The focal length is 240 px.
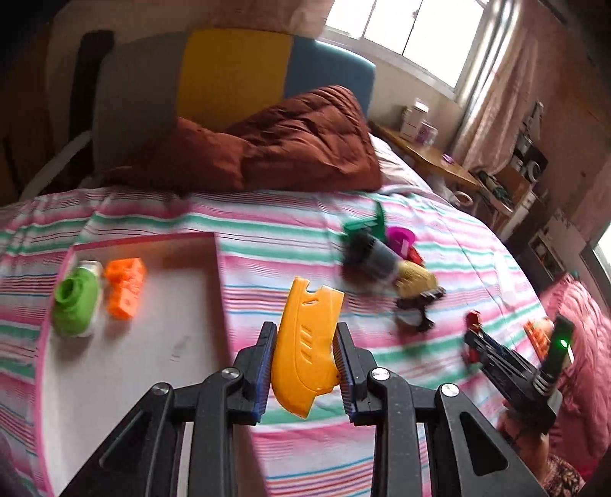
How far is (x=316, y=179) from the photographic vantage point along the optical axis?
37.9cm

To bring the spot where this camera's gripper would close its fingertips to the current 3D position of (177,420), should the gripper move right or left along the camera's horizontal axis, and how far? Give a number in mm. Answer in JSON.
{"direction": "left", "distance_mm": 41}

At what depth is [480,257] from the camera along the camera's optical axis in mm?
437

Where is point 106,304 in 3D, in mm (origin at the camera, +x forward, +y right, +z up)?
(171, -196, -37)

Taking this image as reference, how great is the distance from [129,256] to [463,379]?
0.418 metres

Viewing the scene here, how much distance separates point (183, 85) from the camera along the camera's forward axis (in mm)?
544

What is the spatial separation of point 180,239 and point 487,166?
193.4cm

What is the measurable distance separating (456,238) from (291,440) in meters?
0.513

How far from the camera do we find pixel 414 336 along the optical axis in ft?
0.824

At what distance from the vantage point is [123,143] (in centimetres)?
59.0

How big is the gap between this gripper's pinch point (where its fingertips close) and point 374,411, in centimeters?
7.3

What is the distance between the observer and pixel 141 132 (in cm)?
59.3

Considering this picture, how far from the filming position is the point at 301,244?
302mm

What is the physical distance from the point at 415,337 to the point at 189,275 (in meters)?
0.263

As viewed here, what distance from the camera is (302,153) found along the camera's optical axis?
34.9 cm

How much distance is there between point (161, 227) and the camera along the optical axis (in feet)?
0.868

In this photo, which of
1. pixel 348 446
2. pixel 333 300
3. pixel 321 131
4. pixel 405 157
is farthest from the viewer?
pixel 405 157

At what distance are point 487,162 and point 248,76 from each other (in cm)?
166.1

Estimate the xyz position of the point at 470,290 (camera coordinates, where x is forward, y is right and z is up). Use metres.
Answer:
(0.345, 0.303, -0.041)

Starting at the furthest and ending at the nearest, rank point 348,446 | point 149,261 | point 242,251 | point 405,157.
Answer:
point 405,157 → point 242,251 → point 149,261 → point 348,446

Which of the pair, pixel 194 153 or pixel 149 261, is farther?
pixel 194 153

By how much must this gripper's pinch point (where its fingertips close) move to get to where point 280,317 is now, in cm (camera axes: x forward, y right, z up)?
(9.4, -2.2, -1.3)

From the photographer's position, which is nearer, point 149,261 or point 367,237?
point 149,261

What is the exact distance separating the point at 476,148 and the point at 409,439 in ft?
5.845

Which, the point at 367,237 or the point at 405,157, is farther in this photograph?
the point at 405,157

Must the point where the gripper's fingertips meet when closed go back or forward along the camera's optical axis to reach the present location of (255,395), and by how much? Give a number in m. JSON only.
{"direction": "back", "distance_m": 0.064}

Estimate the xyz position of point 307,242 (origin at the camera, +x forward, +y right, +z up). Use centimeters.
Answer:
(30.9, 0.6, 3.3)
